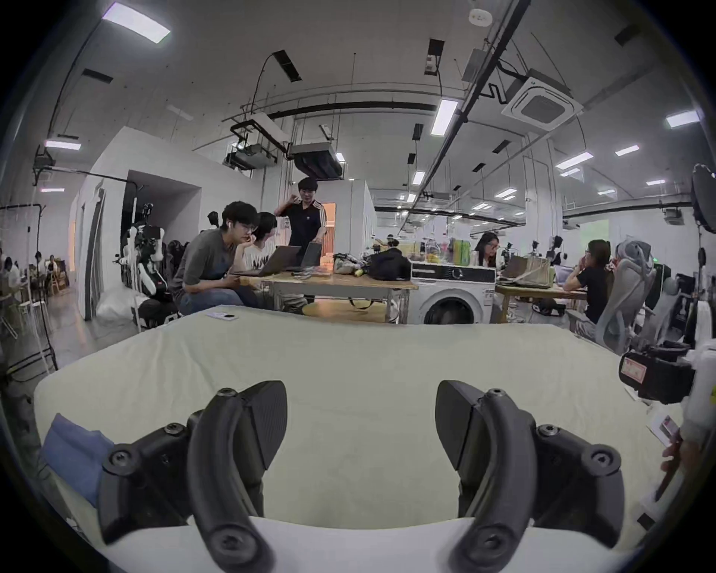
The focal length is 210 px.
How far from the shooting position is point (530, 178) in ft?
14.874

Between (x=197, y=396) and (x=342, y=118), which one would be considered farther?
(x=342, y=118)

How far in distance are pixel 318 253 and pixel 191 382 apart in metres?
1.312

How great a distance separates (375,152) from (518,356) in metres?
8.095

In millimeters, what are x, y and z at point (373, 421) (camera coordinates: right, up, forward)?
(29, -254, 350)

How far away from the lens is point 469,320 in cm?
128.7

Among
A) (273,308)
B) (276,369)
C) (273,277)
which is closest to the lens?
(276,369)

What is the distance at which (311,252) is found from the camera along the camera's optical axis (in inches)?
57.90

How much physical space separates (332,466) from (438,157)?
6.370 metres

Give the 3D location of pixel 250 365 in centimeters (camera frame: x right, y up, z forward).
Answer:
(-29.0, -21.2, 50.1)

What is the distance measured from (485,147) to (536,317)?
6.308 metres

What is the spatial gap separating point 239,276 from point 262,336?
604 mm

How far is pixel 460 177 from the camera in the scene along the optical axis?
23.682 ft

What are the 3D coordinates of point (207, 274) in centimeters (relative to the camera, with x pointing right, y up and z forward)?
(-92.5, 8.2, 109.5)

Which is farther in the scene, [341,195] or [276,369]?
[341,195]

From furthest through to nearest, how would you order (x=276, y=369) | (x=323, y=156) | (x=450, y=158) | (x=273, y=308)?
(x=450, y=158)
(x=323, y=156)
(x=273, y=308)
(x=276, y=369)

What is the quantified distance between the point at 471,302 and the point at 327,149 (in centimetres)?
484.4

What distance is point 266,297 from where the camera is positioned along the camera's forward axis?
1422 mm

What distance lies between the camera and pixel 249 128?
3806 mm

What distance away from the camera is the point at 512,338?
0.751 metres

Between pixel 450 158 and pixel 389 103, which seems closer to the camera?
pixel 389 103

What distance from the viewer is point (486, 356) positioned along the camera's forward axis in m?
0.606

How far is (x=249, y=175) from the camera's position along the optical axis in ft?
17.154
